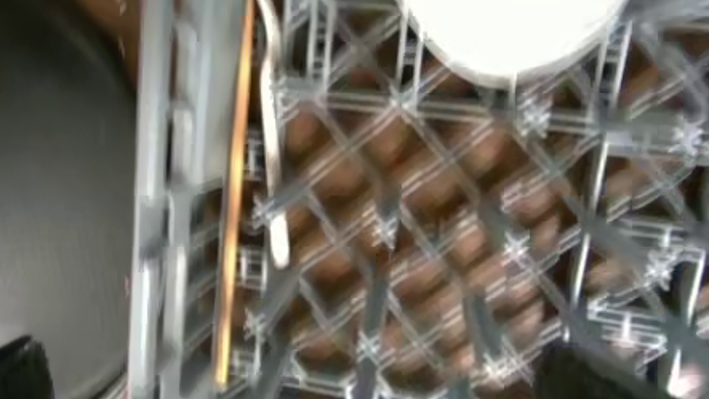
> From the camera, how far is the surface at 176,346?
about 27.7 cm
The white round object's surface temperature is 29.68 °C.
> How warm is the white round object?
Its surface temperature is 29.68 °C.
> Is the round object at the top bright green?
No, the round object at the top is white.
> What depth would a depth sensor at the camera report for the surface at 669,132?
about 20.9 cm
> So how far away from us is the thin wooden chopstick seen at 232,209 in this picture?
about 30.3 cm
> depth of the surface at 7,390
about 7.6 cm
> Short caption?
Blurry close-up of a rack
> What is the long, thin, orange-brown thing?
It looks like a wooden chopstick.
